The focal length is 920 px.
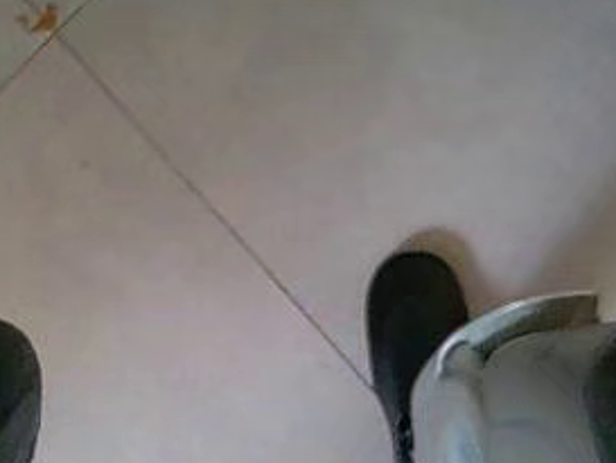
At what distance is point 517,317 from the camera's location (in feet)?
1.112

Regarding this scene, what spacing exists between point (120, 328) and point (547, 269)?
0.294 meters

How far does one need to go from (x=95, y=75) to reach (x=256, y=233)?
5.93 inches

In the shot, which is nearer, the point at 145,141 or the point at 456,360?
the point at 456,360

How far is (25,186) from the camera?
2.040 ft

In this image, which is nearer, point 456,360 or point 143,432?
point 456,360

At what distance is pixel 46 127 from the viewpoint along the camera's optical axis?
0.620m

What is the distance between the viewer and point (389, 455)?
62.7 cm

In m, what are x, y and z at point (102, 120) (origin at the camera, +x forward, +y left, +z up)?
(0.618, 0.139, 0.074)

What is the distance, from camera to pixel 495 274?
621mm

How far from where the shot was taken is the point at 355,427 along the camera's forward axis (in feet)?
2.065

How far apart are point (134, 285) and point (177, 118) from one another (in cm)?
11.8

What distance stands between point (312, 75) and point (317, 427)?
0.784ft

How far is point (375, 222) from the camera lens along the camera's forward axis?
0.622m

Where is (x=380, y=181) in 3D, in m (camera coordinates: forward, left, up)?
(0.620, -0.048, 0.032)

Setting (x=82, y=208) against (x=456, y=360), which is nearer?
(x=456, y=360)

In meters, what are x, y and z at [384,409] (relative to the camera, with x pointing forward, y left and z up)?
(0.605, -0.051, -0.119)

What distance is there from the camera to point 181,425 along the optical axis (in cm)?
63.0

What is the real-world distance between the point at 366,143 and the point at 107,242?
0.189 meters

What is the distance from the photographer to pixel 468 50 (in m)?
0.609

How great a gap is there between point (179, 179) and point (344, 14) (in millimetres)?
152
